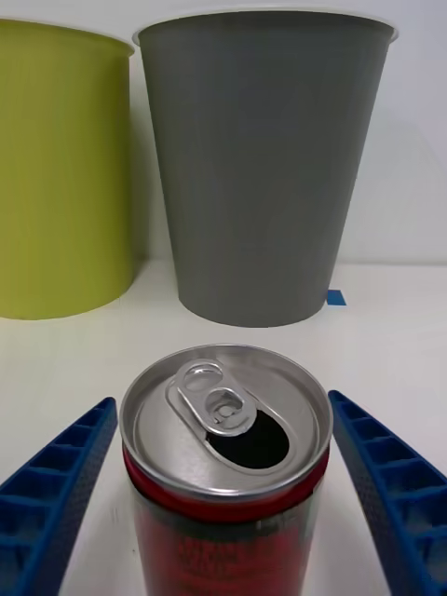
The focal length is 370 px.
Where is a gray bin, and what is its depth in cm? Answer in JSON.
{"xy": [265, 167], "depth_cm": 25.9}
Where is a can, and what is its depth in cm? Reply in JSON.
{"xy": [223, 438], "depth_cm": 8.6}
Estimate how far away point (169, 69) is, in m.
0.245
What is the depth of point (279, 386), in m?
0.101
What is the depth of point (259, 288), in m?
0.312
